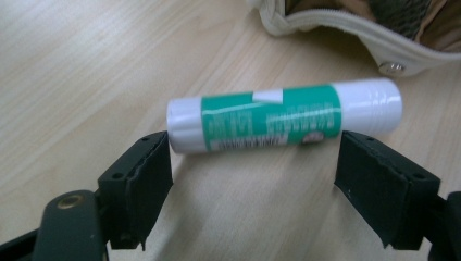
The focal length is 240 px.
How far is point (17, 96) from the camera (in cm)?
13.7
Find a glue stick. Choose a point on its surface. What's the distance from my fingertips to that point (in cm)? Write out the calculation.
Where the fingertips would meet: pixel (250, 146), depth ~ 11.4 cm
Glue stick: pixel (297, 115), depth ~ 10.3 cm
Forward = object depth - fingertip depth = 10.3 - 11.4 = -1.1 cm
Right of the fingertips ~ 2.0 cm
Down from the fingertips ~ -1.4 cm
Straight-line distance = sqrt(forward**2 + right**2 + down**2) = sqrt((-1.1)**2 + 2.0**2 + (-1.4)**2) = 2.7 cm
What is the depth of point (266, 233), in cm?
10.3
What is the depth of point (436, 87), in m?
0.13
